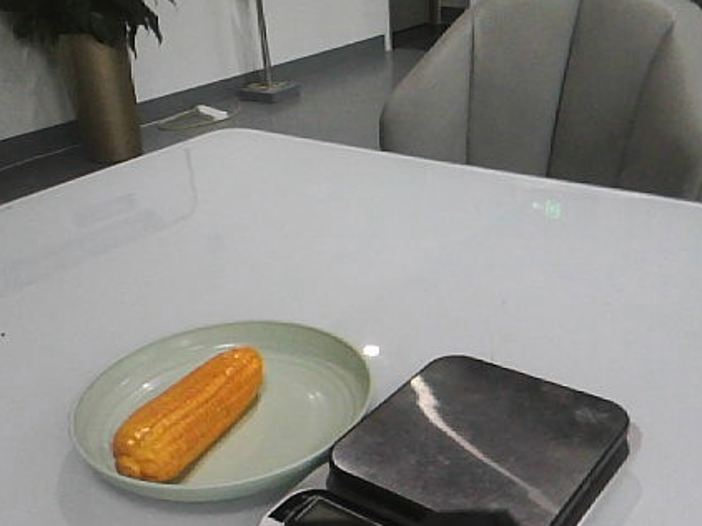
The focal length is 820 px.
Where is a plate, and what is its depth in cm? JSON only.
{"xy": [315, 387], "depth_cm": 58.3}
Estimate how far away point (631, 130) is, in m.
1.131
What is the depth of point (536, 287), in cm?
72.4
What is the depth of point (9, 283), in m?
0.782
